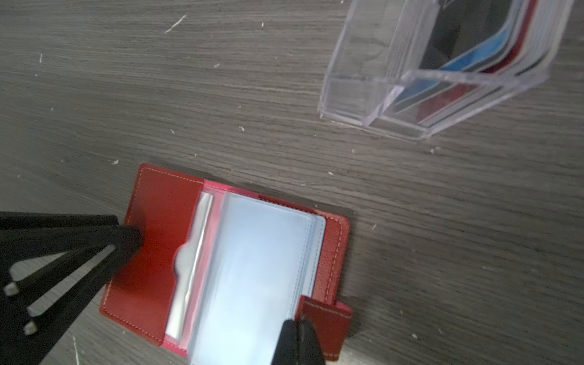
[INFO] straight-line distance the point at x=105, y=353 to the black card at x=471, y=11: 280 millimeters
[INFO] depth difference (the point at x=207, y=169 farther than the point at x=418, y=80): 93 millimeters
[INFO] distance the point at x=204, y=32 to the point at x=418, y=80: 174 millimeters
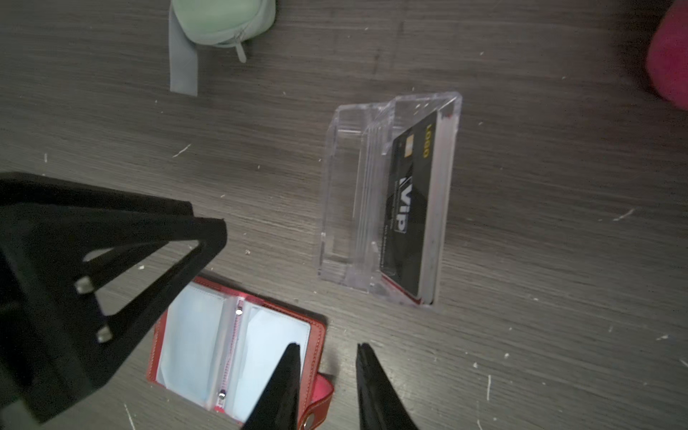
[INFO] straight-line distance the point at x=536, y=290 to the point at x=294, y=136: 206 millimeters
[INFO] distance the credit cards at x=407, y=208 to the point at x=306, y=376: 150 millimeters
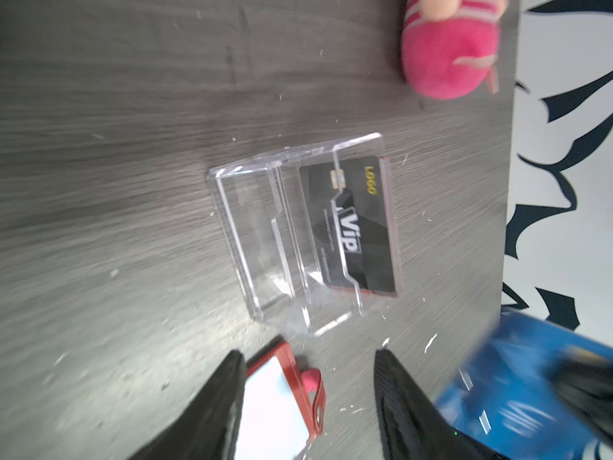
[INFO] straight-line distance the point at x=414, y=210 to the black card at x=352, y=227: 171 millimeters
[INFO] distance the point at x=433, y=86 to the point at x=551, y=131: 421 millimeters
